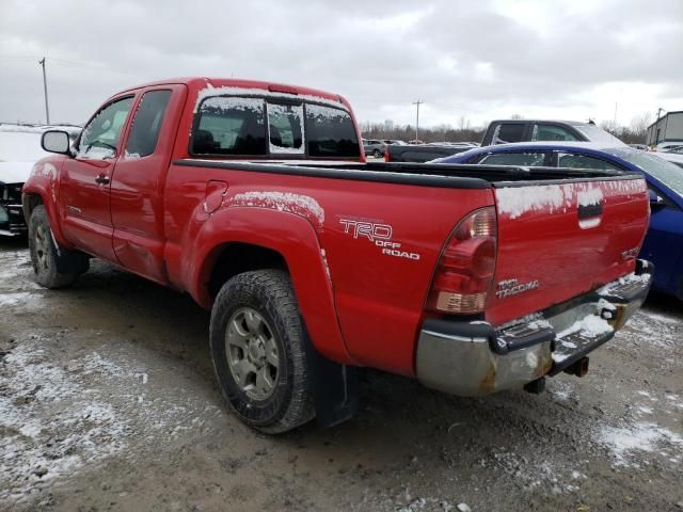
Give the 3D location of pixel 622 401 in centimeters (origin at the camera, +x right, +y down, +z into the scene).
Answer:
(180, 93, 358)

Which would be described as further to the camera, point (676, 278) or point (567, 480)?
point (676, 278)

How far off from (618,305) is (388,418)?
1410 millimetres

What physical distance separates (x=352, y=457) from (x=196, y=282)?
4.40ft

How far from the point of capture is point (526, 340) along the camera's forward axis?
2.28m

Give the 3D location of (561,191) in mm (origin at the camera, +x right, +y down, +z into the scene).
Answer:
(993, -291, 2516)

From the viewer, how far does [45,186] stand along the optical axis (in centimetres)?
521

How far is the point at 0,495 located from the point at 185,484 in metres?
0.79

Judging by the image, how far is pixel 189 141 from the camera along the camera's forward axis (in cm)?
363

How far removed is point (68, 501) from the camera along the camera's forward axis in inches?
96.6

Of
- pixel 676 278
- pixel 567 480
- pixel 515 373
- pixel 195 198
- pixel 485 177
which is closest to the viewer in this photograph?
pixel 515 373

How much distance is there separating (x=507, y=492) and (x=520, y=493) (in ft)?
0.19

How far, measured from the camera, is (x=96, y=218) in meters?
4.44

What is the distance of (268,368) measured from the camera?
295 centimetres

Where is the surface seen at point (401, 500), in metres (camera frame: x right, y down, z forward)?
(0.27, 1.10, 2.52)

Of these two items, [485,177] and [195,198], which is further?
[485,177]

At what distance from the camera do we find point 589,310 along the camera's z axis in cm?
293

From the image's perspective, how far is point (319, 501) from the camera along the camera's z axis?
2504mm

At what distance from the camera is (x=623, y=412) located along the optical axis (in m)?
3.43

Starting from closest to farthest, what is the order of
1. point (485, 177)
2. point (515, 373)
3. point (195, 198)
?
point (515, 373)
point (195, 198)
point (485, 177)

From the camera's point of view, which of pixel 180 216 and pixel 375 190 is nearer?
pixel 375 190

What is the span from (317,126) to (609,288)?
2517 millimetres

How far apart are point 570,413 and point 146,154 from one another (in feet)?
10.5
